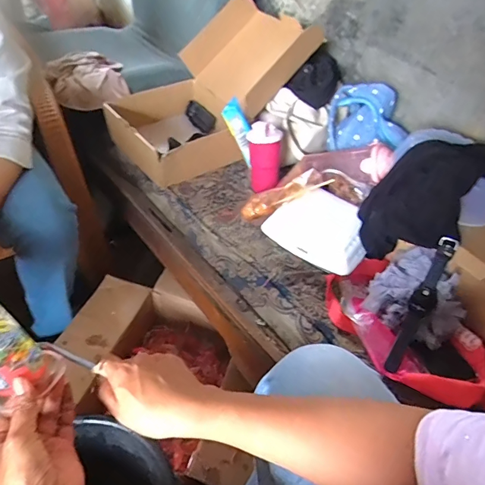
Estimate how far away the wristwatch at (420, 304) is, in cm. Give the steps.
Edge pixels: (455, 239), (387, 370)
Actual span ~ 23.3 cm
Span in the image = sqrt((455 - 387)**2 + (370 - 239)**2) = 148 px
Focal length ~ 410 px
Distance = focal length * actual span / span in the image = 410 * 23.3 / 148 = 64.5 cm
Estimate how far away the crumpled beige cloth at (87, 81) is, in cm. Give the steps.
Edge pixels: (46, 80), (125, 80)
Actual span ~ 19.9 cm
Span in the image = 125 - 46 = 79 px
Distance = focal length * actual span / span in the image = 410 * 19.9 / 79 = 103.3 cm
